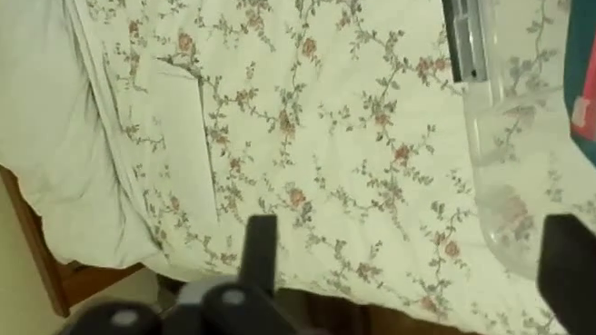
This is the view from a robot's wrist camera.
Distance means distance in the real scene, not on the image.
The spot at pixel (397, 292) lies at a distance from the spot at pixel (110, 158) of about 76 centimeters.
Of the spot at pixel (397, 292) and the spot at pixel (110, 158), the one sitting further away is the spot at pixel (110, 158).
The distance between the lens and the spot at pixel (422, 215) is 85 centimeters.
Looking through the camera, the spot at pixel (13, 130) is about 144 centimeters away.
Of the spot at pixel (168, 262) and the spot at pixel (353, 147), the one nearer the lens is the spot at pixel (353, 147).
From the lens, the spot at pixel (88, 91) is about 138 centimeters away.
